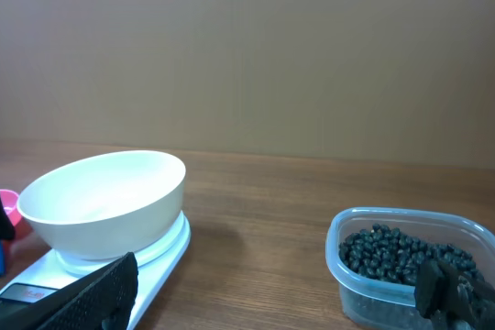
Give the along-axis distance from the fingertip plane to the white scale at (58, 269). 16.7 cm
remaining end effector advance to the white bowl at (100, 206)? 25.6 cm
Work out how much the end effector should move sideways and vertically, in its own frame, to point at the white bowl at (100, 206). left by 24.0 cm, down by 14.0 cm
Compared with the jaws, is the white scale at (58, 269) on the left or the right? left
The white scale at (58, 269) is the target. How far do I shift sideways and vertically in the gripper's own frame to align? left by 24.2 cm, down by 16.4 cm
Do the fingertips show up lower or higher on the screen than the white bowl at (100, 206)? lower
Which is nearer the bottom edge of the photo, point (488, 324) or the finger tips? point (488, 324)
